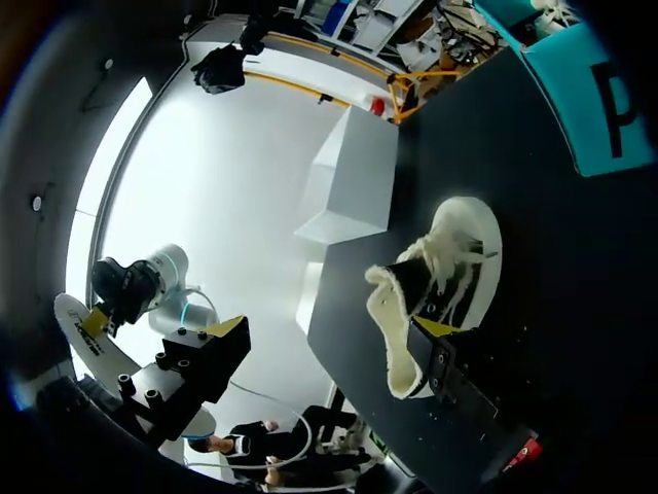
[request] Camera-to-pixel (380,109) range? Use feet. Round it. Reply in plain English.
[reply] That's 6 feet.
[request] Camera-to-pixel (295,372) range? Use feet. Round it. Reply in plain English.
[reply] That's 5 feet.
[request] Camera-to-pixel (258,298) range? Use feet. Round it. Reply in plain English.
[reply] That's 5 feet.
